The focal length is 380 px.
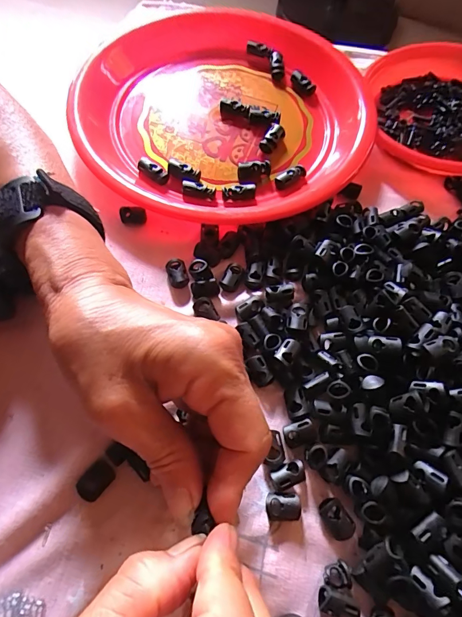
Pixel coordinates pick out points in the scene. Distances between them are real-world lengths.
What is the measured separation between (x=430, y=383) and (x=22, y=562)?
0.813ft

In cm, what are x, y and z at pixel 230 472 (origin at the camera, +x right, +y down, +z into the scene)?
(0.0, 6.9, 15.8)

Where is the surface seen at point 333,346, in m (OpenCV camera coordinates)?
(0.069, 0.026, 0.253)

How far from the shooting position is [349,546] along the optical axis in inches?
8.44

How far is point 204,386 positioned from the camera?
154 millimetres

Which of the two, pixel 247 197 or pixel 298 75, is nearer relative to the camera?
pixel 247 197

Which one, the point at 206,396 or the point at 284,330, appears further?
the point at 284,330

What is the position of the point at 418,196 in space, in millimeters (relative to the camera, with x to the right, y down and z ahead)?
(161, -97, 324)

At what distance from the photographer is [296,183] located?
1.036 feet

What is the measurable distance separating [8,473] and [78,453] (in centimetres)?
4.1

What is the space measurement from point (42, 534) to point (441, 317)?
0.902 feet

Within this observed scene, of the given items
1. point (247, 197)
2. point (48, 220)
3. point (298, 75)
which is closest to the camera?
point (48, 220)

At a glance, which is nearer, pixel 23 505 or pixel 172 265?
pixel 23 505

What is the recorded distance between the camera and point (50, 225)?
7.96 inches

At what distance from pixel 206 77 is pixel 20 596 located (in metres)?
0.423

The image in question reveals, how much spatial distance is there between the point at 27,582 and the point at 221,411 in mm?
151

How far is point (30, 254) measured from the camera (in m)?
0.196

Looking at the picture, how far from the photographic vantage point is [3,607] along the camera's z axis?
19.3cm

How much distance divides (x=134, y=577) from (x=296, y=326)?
0.162 metres

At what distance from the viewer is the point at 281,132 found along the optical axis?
0.329 metres

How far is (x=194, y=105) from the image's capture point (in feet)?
1.151

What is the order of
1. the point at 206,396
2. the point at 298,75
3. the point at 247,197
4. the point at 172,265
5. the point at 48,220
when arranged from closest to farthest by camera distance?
1. the point at 206,396
2. the point at 48,220
3. the point at 172,265
4. the point at 247,197
5. the point at 298,75

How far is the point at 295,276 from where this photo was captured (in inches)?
11.01
